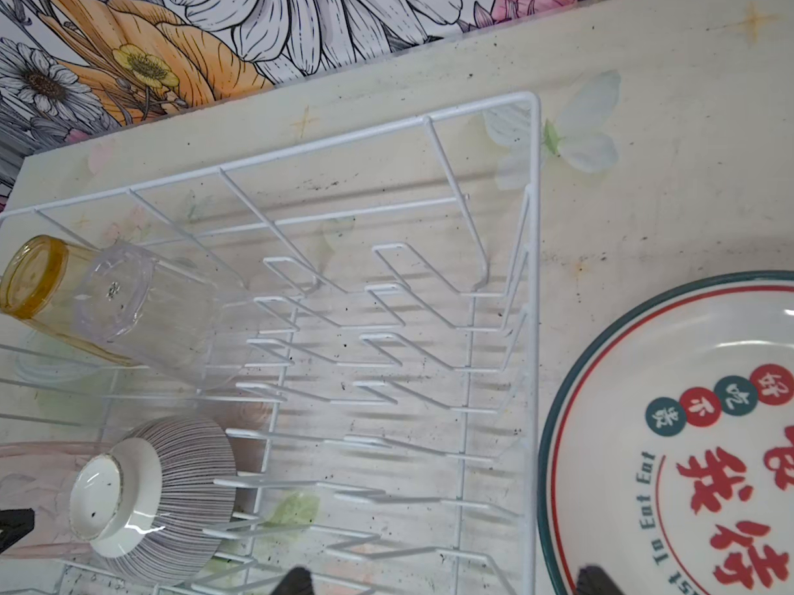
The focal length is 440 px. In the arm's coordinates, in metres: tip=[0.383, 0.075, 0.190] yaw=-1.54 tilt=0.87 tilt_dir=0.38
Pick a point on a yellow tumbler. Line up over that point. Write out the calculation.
Yellow tumbler: at (33, 277)
Spot straight below the gripper: (539, 542)
Offset right in the image ≈ -0.339 m
Offset up in the image ≈ 0.164 m
Image right, in the arm's axes = (cos(yaw), sin(yaw)) = (cos(-1.54), sin(-1.54)) = (0.031, -1.000)
Image up, in the arm's axes = (-sin(yaw), cos(yaw)) = (1.000, 0.031)
Move = offset right × image right + offset up × image up = -0.339 × (0.031, -1.000) + 0.164 × (1.000, 0.031) = (0.153, 0.344) m
Target = tip + move = (0.383, 0.075) + (0.153, 0.344) = (0.536, 0.419) m
Length of the move = √(0.153² + 0.344²) = 0.376 m
Lined up already (within 0.02 m)? 0.376 ≥ 0.02, so no
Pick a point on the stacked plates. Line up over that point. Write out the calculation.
Stacked plates: at (778, 469)
Spot straight below the gripper: (539, 542)
Offset right in the image ≈ 0.107 m
Offset up in the image ≈ 0.031 m
Image right, in the arm's axes = (cos(yaw), sin(yaw)) = (cos(-1.54), sin(-1.54)) = (0.031, -1.000)
Image up, in the arm's axes = (-sin(yaw), cos(yaw)) = (1.000, 0.031)
Move = offset right × image right + offset up × image up = 0.107 × (0.031, -1.000) + 0.031 × (1.000, 0.031) = (0.034, -0.106) m
Target = tip + move = (0.383, 0.075) + (0.034, -0.106) = (0.417, -0.031) m
Length of the move = √(0.034² + (-0.106)²) = 0.111 m
Lined up already (within 0.02 m)? 0.111 ≥ 0.02, so no
